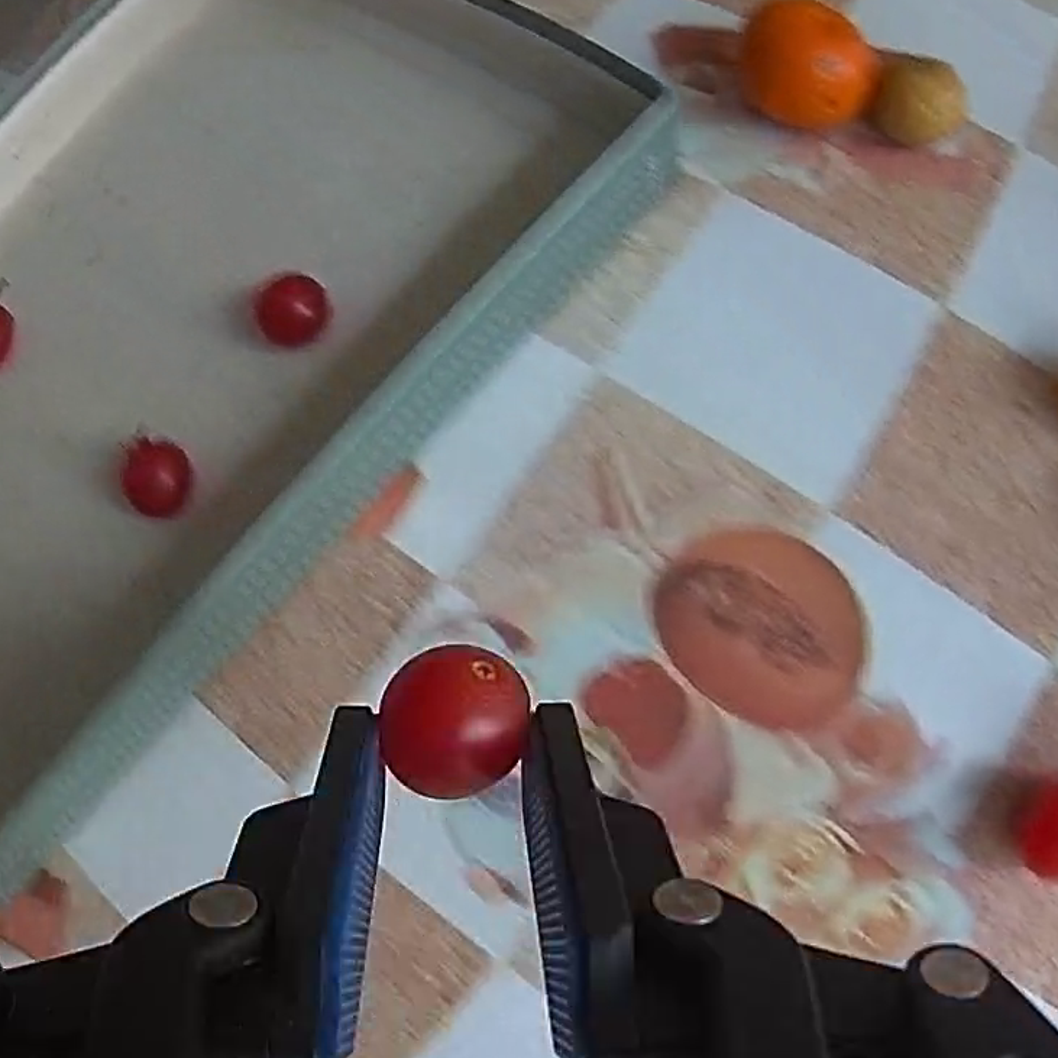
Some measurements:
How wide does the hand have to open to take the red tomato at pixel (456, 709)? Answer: Close to 2.0 cm.
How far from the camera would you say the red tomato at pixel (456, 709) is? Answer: It's about 11.2 cm away.
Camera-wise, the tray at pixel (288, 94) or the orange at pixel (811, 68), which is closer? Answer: It looks like the orange is nearer.
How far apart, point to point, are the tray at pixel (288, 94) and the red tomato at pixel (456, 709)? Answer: roughly 23.1 cm
